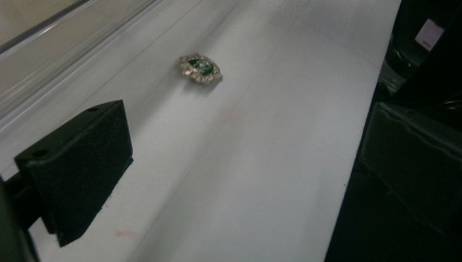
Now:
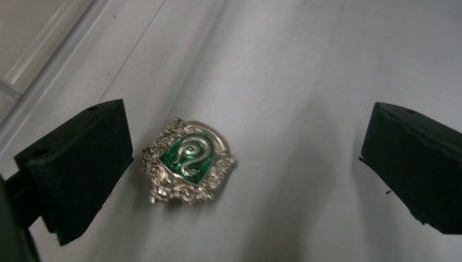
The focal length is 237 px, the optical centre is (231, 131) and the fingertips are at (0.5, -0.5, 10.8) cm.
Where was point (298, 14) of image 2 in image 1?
[266, 26]
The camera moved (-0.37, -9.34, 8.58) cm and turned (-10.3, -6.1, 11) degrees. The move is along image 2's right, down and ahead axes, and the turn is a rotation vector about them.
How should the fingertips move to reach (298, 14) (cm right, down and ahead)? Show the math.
Same point in image 1: (266, 26)
Lens distortion: small
Corrected for the turn = (266, 26) rotated by (10.3, 6.1, -11) degrees = (269, -41)
Shift in y = -41 - 14 = -55 px
Pixels from centre = -41 - 131 = -172 px
Depth = (focal length * move down - pixels from centre * move ahead) / shift = (237 * (-9.34) - (-172) * 8.58) / (-55) = (-2213.58 - (-1475.76)) / (-55) = -737.82 / (-55) = 13.4 cm
Right of the camera = (x - centre x) * depth / focal length = (298 - 231) * 13.4 / 237 = 3.8 cm
Down from the camera = (y - centre y) * depth / focal length = (14 - 131) * 13.4 / 237 = -6.6 cm
From the fingertips = (right, down, depth) - fingertips = (3.8, -6.6, 13.4) - (0.5, -0.5, 10.8) = (3.3, -6.1, 2.6) cm
If I closed now, would that point be between the fingertips? no
